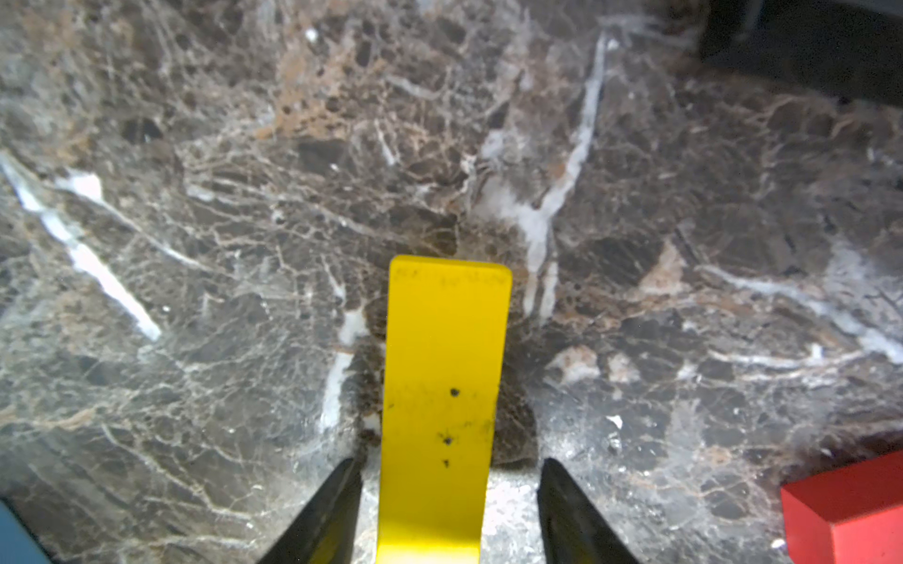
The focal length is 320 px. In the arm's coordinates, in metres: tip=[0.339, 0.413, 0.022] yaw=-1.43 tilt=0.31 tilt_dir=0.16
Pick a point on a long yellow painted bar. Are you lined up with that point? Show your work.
Long yellow painted bar: pixel (449, 298)
Where the gripper would land: (449, 466)
Offset right in the picture ~ 0.000 m
Offset up in the picture ~ 0.049 m
Picture right, in the arm's axes = (cos(yaw), sin(yaw)) = (cos(-1.43), sin(-1.43)) = (0.140, -0.990)
Picture up, in the arm's axes = (-sin(yaw), cos(yaw)) = (0.990, 0.140)
Move = offset right * picture right + offset up * picture up = 0.000 * (0.140, -0.990) + 0.049 * (0.990, 0.140) = (0.049, 0.007) m
Goal = tip + move = (0.339, 0.413) + (0.049, 0.007) = (0.388, 0.420) m
Distance to move = sqrt(0.049**2 + 0.007**2) = 0.049 m
Lined up (within 0.02 m)? 0.049 >= 0.02, so no
